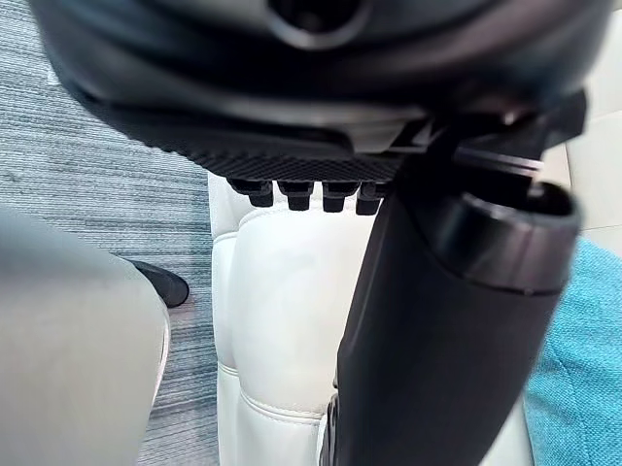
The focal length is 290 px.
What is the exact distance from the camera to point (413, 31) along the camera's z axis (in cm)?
3.5

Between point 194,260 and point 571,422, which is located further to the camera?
point 194,260

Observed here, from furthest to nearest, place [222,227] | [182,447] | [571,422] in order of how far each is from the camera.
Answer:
1. [182,447]
2. [222,227]
3. [571,422]

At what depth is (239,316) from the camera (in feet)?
1.010

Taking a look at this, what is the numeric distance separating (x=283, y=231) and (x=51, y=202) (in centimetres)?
46.0

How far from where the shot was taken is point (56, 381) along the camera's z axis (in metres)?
0.126

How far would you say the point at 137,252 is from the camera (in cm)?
51.1

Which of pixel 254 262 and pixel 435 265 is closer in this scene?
pixel 435 265

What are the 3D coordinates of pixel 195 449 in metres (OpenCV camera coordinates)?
(-0.230, 0.367, 0.523)

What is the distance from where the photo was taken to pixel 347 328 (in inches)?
2.90

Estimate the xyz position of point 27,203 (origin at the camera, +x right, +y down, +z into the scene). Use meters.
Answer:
(-0.470, -0.071, 0.454)

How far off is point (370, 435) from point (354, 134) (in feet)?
0.200

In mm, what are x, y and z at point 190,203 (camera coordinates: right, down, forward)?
(-254, -86, 556)

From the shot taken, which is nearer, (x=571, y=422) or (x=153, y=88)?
(x=153, y=88)

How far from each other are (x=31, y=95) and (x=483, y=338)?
2.329 feet

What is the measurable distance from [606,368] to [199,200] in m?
0.594

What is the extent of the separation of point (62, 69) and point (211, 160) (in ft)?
0.093

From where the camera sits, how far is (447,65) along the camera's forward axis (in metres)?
0.038

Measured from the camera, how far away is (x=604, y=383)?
18.0 cm

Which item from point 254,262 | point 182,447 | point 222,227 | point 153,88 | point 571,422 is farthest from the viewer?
point 182,447

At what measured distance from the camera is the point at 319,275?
0.810ft

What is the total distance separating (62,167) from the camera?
47.7 cm

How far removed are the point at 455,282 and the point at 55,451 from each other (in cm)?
17.7
